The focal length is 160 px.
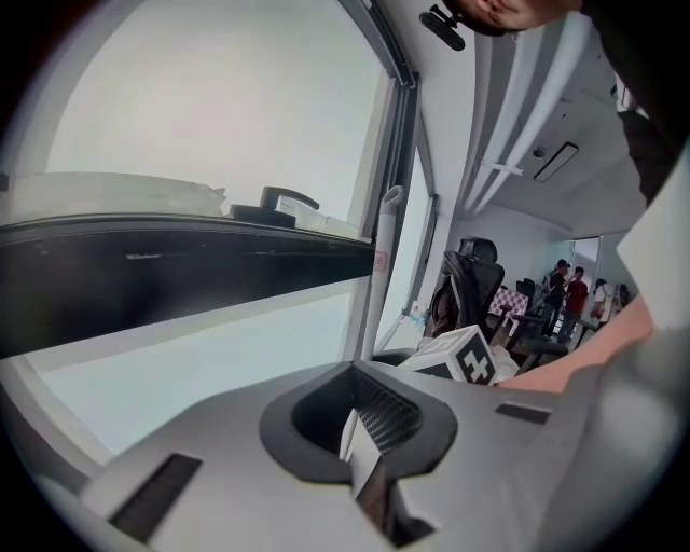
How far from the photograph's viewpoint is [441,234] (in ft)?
8.43

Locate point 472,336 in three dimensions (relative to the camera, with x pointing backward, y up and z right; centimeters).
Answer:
(-12.4, -5.4, 11.6)

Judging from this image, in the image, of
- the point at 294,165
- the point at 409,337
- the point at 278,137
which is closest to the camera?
the point at 278,137

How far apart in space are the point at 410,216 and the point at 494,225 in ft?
9.92

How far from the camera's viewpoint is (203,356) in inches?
8.07

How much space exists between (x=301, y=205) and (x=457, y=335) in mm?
355

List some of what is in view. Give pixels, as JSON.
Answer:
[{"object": "handle", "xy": [385, 252]}]

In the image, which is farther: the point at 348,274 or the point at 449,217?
the point at 449,217

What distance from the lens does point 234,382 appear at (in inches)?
10.49

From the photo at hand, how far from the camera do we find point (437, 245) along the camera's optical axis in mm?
2618

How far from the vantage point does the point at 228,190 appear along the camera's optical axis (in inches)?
7.66

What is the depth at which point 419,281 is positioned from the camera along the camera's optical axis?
2.53 meters

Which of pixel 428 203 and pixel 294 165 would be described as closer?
pixel 294 165

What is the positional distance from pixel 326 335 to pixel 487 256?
47.26 inches

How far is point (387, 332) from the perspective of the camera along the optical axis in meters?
1.68

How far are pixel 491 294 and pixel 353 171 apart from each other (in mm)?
1173

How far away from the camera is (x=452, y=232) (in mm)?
3004

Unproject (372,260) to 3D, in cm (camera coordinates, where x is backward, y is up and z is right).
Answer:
(-54.5, 6.2, 8.6)
